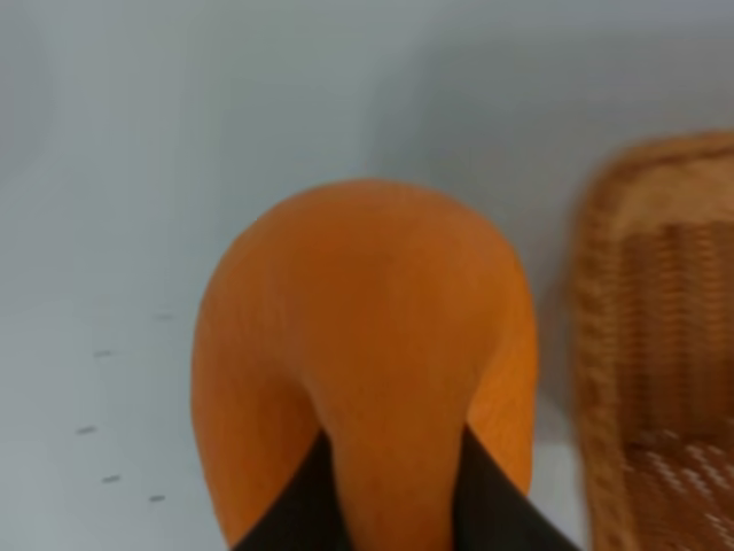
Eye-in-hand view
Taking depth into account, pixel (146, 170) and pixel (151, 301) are 6.3cm apart.
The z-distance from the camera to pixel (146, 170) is 33.4cm.
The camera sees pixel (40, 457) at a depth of 34.2cm.
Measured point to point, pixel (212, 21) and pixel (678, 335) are 27.1cm apart.
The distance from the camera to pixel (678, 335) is 34.8cm.
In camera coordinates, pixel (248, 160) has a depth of 33.7cm.
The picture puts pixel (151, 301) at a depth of 34.1cm.
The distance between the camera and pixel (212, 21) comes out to 33.0cm.
